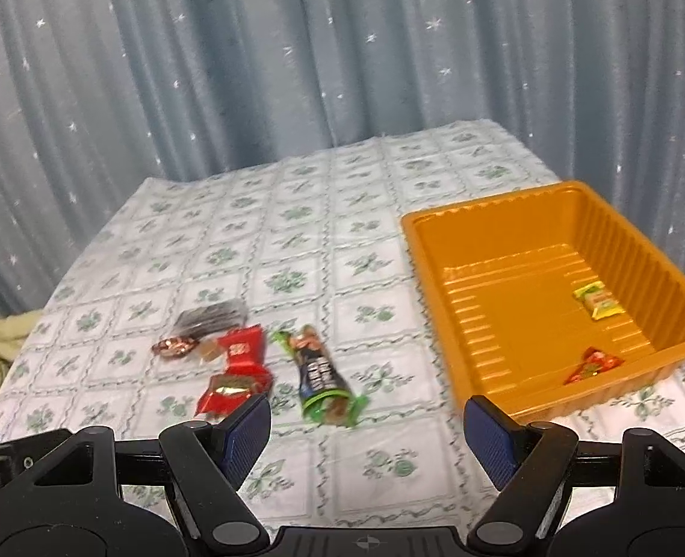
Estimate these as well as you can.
Estimate how far the yellow-green candy at x=598, y=300 lies from the green bar at x=322, y=375 in the physical scene. -> Approx. 262 mm
Depth check: which is nearer the camera, the orange tray at x=489, y=235 or the green bar at x=322, y=375? -> The green bar
Which of the yellow-green candy at x=598, y=300 and the small red-brown candy at x=176, y=345 is at the greater distance from the camera? -> The small red-brown candy
Verify: the spot at pixel x=534, y=326 has smaller depth from the camera than the spot at pixel x=670, y=224. -> Yep
What is the range offset of the spot at pixel x=437, y=350 behind the spot at pixel x=262, y=465? -> Approx. 59 mm
Depth estimate for the spot at pixel x=413, y=488, please. -> Approx. 288 mm
What distance separates the spot at pixel x=49, y=14 from the camera? -> Approx. 711 mm
